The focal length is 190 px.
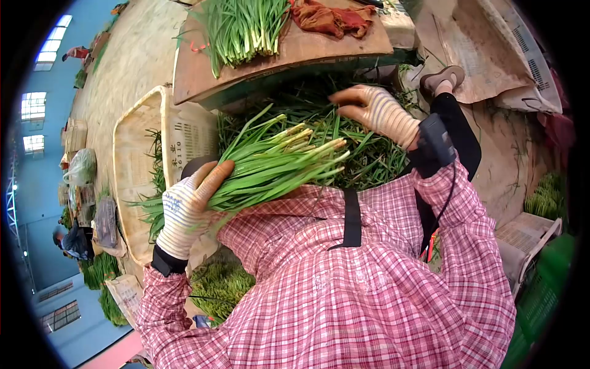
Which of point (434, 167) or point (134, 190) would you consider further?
point (134, 190)

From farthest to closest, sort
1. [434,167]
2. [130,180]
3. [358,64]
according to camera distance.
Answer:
1. [130,180]
2. [358,64]
3. [434,167]

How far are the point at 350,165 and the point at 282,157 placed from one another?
1.007 ft

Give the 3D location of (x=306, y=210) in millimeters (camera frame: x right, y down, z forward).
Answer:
(26, 44, 394)

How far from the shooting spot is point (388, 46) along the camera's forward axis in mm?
253

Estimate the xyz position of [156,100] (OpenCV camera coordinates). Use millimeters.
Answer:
(-514, -333, 511)

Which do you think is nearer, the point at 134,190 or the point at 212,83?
the point at 212,83

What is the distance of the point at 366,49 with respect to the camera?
265mm

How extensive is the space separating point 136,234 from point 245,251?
2.254 feet

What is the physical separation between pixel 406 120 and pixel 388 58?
0.979ft

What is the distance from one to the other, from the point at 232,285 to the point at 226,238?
39.3cm

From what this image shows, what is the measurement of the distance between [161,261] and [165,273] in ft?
0.064

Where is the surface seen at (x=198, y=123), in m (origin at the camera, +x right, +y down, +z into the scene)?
(-0.370, -0.256, 0.635)

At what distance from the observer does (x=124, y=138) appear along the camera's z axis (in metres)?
0.604

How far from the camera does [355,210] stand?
14.25 inches

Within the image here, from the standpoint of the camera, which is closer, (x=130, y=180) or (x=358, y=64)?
(x=358, y=64)

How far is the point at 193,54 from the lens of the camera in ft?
1.165

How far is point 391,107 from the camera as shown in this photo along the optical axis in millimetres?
241

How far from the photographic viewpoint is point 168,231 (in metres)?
0.251

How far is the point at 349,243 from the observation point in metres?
0.298

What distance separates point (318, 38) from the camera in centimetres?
28.5

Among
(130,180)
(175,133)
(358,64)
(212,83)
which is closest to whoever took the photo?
(212,83)

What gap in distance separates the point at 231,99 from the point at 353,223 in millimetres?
495
